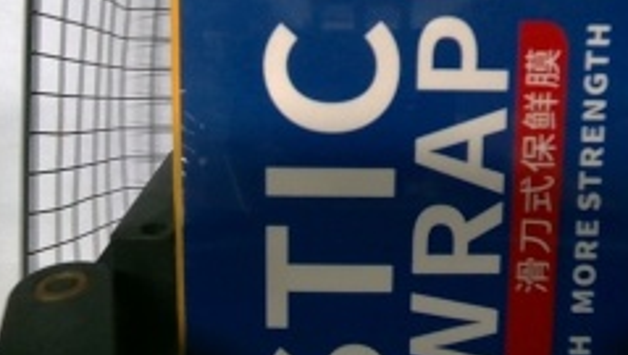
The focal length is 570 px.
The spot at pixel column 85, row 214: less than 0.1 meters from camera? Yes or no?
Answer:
No
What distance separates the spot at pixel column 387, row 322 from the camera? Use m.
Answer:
~0.064 meters
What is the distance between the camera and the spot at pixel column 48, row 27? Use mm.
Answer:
~263 millimeters
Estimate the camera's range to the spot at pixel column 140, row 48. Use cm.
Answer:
~25.4 centimeters
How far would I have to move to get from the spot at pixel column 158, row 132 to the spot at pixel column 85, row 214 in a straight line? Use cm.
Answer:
~5.3 centimeters
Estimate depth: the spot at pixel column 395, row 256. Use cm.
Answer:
~6.3 centimeters
